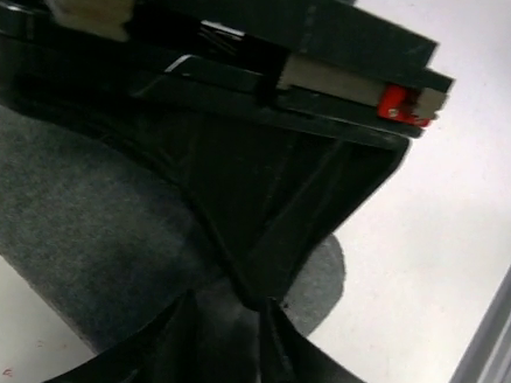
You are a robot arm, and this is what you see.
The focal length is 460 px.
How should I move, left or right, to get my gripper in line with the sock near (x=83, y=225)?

left

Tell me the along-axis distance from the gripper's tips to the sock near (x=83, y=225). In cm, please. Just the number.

1.2

